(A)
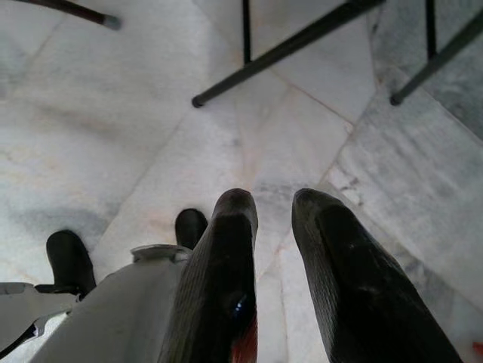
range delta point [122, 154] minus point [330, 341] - 0.578 meters
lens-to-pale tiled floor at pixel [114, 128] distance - 0.645 meters
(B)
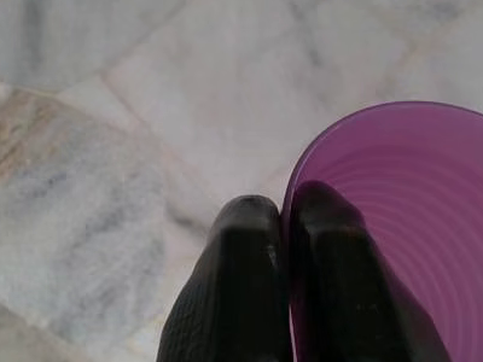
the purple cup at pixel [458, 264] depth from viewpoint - 0.132 meters
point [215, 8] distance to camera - 0.834 meters
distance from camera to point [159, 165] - 0.778 meters
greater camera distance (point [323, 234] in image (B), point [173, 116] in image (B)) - Point [173, 116] in image (B)
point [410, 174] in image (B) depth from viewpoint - 0.131 meters
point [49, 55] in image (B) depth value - 0.853 meters
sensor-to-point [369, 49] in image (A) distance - 0.679 meters
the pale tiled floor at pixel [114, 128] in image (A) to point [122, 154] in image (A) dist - 0.055 meters
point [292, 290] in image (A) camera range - 0.668 meters
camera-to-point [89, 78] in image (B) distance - 0.833 meters
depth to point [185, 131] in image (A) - 0.653 meters
